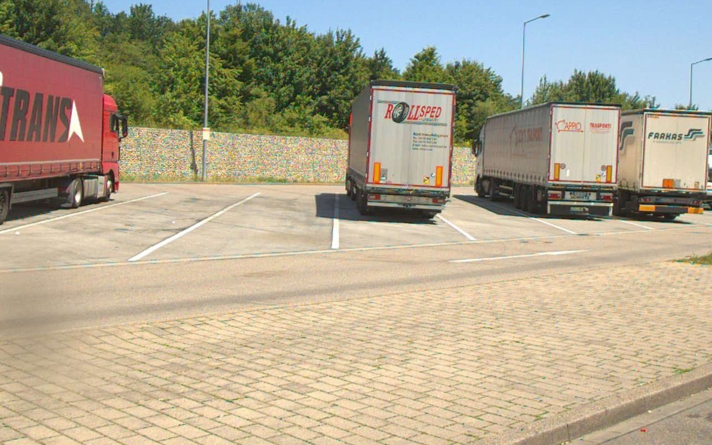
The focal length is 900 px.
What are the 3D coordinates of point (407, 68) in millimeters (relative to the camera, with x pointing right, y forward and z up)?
(4087, 71172, 11703)

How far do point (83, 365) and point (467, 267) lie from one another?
9260 mm

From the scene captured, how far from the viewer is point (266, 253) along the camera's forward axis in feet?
57.2

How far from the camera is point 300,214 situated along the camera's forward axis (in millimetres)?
27870

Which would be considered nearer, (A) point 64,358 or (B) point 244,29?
(A) point 64,358

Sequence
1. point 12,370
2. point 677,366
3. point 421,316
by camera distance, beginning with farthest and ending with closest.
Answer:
point 421,316
point 677,366
point 12,370

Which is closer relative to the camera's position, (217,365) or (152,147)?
(217,365)

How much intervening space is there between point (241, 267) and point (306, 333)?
685 centimetres

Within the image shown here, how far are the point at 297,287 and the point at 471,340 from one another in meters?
4.36

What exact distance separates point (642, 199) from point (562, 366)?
91.2 ft

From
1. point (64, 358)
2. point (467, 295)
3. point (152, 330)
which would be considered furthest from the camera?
point (467, 295)

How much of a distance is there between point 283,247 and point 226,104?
3468cm

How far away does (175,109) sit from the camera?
50856 mm

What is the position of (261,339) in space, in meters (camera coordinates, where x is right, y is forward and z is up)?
(-0.78, 7.53, -0.93)

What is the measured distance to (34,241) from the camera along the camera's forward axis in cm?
1758

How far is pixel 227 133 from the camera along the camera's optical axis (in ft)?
164

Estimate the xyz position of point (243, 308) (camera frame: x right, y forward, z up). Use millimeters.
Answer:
(-1229, 9887, -898)

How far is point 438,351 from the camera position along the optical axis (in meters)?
7.24

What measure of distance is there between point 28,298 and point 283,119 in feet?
151

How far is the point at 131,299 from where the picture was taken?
416 inches

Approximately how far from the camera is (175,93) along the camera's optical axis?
4979 cm

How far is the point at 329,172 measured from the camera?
55.2 metres
